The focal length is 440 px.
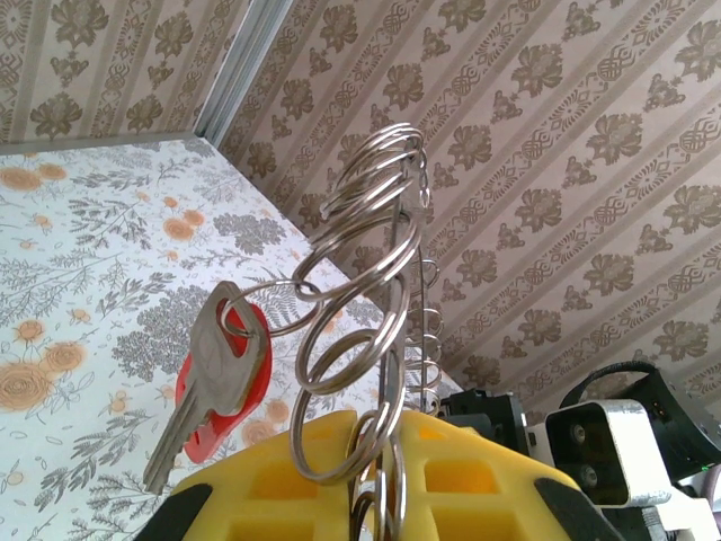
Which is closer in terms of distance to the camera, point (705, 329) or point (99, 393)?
point (99, 393)

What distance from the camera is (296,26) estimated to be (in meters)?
0.72

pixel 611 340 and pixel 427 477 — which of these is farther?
pixel 611 340

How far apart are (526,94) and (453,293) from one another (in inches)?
13.03

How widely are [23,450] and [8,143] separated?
0.40 metres

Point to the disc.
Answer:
(397, 328)

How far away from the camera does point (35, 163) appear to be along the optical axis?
53.4cm

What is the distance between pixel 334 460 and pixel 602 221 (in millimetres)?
671

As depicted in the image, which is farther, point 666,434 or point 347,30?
point 347,30

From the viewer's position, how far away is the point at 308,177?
2.633ft

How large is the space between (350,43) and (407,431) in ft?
2.40

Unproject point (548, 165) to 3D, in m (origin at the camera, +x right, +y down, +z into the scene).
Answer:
(0.269, -0.155, 0.639)

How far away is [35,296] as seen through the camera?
0.43 metres

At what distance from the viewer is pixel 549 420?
21.4 cm

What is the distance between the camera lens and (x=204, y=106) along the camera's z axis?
803 mm

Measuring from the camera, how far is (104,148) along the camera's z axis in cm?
62.7

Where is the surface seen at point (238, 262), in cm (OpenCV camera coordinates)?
(-18.2, -1.3, 63.3)

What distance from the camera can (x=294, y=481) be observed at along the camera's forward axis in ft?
0.24
